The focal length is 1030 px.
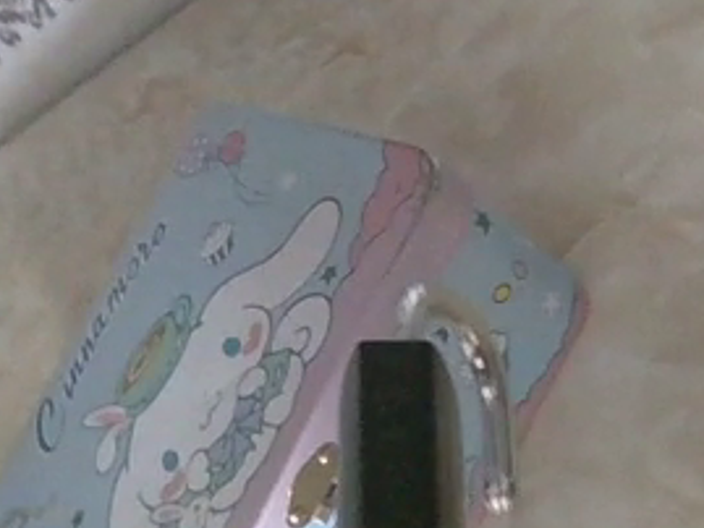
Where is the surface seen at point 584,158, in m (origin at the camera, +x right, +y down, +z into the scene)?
(0.074, -0.033, 0.326)

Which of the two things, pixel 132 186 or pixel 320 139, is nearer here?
pixel 320 139

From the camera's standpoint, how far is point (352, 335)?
0.809 ft

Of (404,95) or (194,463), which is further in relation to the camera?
(404,95)

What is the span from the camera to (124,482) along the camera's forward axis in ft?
0.94

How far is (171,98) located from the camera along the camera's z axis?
1.788ft

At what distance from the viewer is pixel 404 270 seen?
251 millimetres

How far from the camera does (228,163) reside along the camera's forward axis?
322mm

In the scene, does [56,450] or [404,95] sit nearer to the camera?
[56,450]

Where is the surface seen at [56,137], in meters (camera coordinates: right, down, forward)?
(-0.179, -0.076, 0.636)

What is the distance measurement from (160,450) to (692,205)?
0.536 ft

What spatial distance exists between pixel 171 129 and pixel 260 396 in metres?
0.29

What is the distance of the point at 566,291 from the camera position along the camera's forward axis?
0.29 m

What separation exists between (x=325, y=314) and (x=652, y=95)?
0.13 metres

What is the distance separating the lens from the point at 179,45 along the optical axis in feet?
1.86

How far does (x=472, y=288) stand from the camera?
0.27 meters

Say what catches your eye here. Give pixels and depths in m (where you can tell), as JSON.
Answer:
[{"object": "padlock", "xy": [503, 453]}, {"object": "Cinnamoroll tin", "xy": [215, 382], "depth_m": 0.278}, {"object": "key", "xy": [404, 474], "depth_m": 0.093}]

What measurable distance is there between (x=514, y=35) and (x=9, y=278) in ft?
1.13
